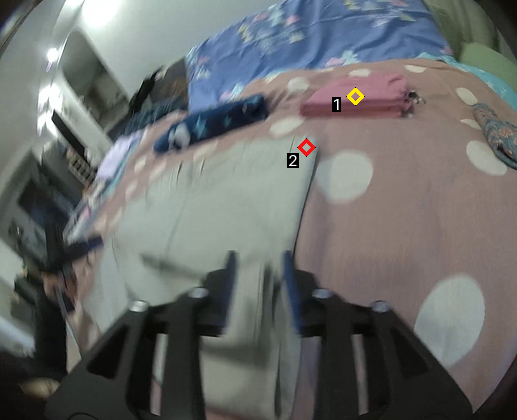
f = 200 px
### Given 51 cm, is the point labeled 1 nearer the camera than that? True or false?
True.

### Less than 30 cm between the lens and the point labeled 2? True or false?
True.

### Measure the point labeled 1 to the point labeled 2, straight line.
16.6 cm.

